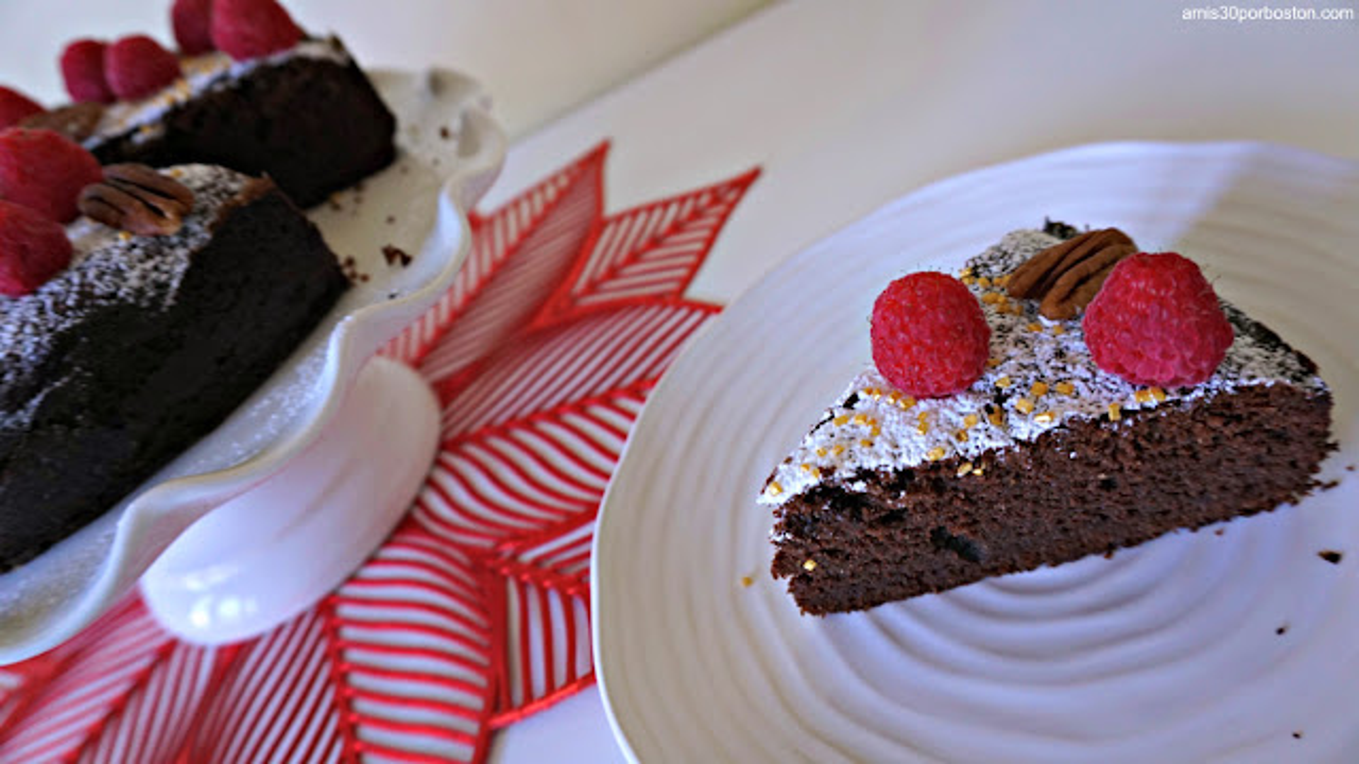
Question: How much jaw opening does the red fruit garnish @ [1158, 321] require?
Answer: Approximately 23 mm.

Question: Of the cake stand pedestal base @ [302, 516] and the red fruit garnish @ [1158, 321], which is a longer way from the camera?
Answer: The more distant is the cake stand pedestal base.

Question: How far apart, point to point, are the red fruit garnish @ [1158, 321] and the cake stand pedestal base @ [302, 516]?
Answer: It comes to 182 mm.

